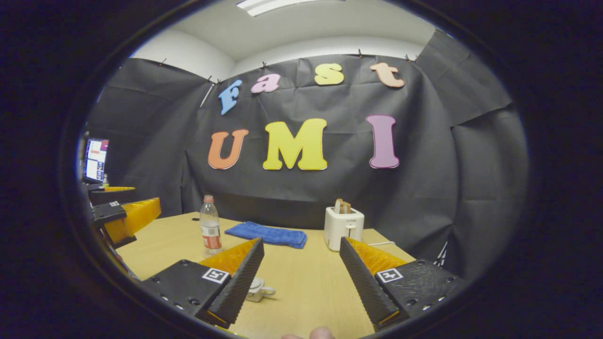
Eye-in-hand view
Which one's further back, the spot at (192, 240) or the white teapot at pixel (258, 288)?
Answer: The spot at (192, 240).
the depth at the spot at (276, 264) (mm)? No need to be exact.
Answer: ~426 mm.
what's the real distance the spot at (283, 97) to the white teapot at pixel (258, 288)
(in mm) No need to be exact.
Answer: ~1161 mm.
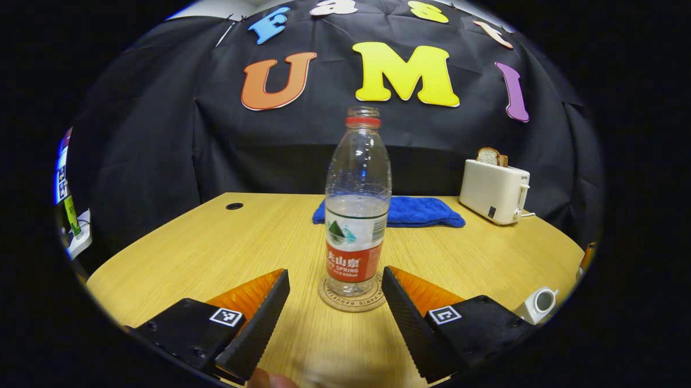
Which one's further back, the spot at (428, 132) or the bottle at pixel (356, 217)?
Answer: The spot at (428, 132).
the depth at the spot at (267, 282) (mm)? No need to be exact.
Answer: ~112 mm.
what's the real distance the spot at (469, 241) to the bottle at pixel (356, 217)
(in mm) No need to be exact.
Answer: ~271 mm.
